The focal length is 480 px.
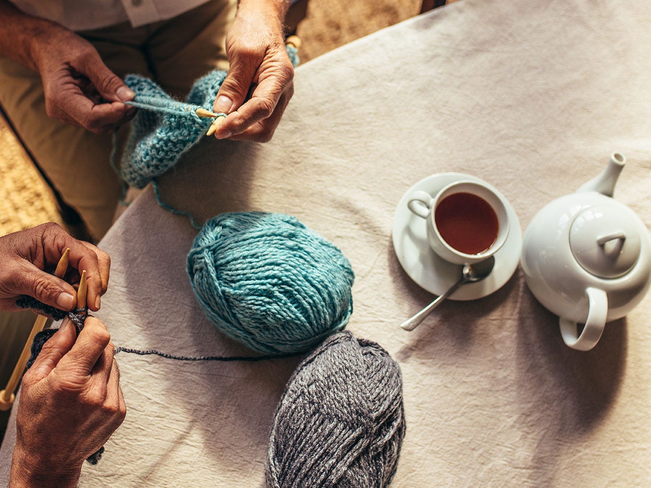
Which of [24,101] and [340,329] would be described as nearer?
[340,329]

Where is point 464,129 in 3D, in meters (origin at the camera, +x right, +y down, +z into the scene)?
(0.23, -0.19, 0.82)

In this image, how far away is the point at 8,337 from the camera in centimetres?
89

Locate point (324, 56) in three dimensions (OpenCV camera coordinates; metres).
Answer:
(0.00, -0.33, 0.83)

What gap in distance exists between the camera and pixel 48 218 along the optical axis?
1479 millimetres

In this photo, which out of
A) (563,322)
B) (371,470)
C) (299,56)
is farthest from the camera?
(299,56)

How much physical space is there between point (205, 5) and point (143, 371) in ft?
2.70

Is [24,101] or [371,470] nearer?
[371,470]

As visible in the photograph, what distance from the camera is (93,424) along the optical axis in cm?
58

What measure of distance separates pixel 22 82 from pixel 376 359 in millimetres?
931

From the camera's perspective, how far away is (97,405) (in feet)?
1.87

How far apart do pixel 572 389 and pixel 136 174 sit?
0.73 meters

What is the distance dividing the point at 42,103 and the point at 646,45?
3.86 feet

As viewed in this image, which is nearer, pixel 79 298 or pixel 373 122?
pixel 79 298

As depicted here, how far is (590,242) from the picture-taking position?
2.11ft

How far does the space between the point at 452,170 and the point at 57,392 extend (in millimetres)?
656

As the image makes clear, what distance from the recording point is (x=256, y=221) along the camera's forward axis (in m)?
0.68

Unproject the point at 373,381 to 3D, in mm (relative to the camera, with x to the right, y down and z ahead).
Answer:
(61, 176, 613)

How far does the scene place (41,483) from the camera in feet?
1.89

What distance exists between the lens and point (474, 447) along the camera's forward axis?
684 millimetres

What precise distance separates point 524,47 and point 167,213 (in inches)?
26.9

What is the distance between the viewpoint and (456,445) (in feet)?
2.24

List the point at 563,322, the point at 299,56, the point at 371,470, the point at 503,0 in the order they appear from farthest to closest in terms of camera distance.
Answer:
the point at 299,56 > the point at 503,0 > the point at 563,322 > the point at 371,470
